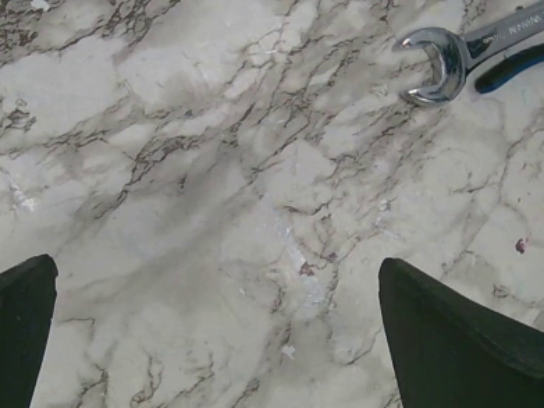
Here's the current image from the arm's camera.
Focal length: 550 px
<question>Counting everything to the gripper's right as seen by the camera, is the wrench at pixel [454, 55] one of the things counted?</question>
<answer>yes</answer>
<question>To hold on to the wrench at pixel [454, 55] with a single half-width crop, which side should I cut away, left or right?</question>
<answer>left</answer>
